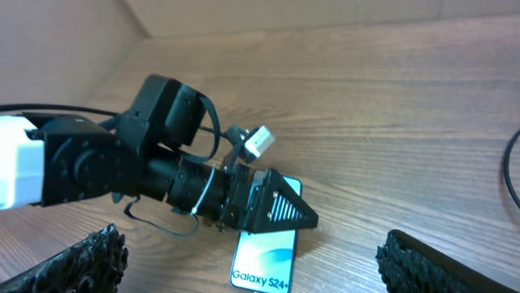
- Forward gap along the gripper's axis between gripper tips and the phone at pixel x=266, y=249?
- Approximately 18.9 cm.
